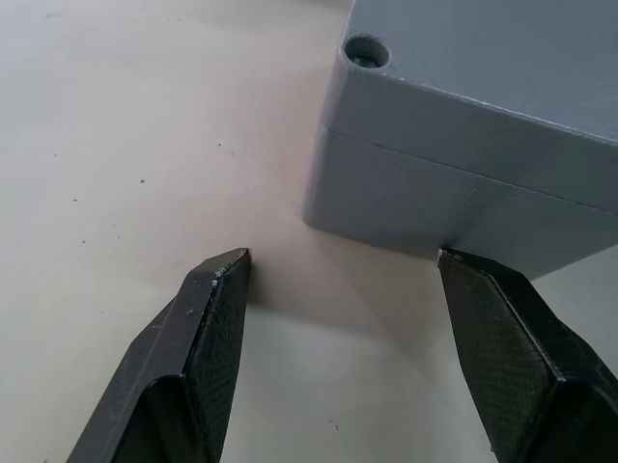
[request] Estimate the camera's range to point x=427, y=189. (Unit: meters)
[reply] About 0.078 meters.
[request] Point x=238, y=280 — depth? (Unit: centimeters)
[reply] About 7.9 centimeters.
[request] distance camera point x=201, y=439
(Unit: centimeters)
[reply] About 6.0 centimeters.
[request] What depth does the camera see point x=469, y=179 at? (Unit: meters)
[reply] About 0.072 meters.
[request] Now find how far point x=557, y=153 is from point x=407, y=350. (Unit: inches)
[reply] About 2.3 inches.
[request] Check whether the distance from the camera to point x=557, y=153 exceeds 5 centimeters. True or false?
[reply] True.
